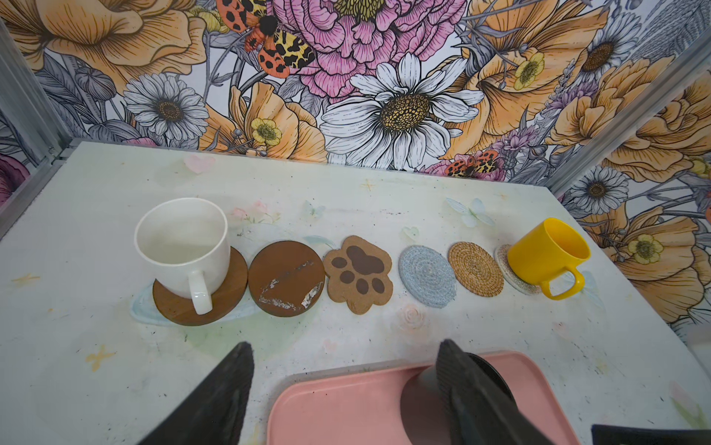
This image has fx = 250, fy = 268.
| the rattan round located at (x=475, y=268) horizontal side vs hand | Right |
| lateral correction for the paw-print coaster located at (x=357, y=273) | Right |
| gripper lateral delta to the grey-blue round located at (x=427, y=275) | 14.2 cm right |
| the bare brown disc offset left or right of the fingertips | 8.3 cm left |
